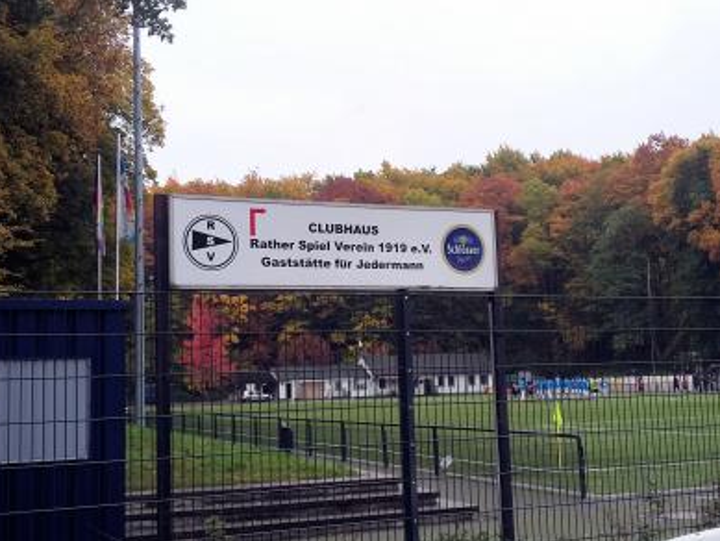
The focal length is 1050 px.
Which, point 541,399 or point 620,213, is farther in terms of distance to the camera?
point 620,213

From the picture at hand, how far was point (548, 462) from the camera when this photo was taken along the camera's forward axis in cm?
737

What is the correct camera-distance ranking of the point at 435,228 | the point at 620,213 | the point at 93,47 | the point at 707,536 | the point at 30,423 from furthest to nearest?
the point at 620,213
the point at 93,47
the point at 435,228
the point at 30,423
the point at 707,536

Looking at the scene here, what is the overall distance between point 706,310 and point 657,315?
3.36 ft

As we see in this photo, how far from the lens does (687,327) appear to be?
8.35m

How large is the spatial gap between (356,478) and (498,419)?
1.15 m

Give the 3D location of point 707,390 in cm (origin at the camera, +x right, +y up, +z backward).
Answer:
(265, -91, -801)

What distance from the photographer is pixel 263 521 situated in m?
7.05

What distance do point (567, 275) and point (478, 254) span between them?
68.7 meters

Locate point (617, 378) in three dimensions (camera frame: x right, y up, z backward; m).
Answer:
(1.88, -0.79, -7.69)

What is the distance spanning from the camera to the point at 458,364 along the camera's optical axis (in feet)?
23.8

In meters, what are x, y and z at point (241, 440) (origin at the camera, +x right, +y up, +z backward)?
(-0.73, -1.04, -6.47)

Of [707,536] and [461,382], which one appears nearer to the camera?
[707,536]

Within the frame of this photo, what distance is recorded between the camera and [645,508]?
25.8ft

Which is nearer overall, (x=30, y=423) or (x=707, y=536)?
(x=707, y=536)

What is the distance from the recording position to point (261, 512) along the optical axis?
698 cm

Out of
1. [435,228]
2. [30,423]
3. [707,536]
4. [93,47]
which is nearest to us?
[707,536]

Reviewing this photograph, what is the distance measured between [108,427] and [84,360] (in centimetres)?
85

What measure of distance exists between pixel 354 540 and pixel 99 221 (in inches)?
850

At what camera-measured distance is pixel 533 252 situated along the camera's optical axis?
73.6m

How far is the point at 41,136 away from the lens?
31.3 m

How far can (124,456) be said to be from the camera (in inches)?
262

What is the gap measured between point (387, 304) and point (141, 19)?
679 inches
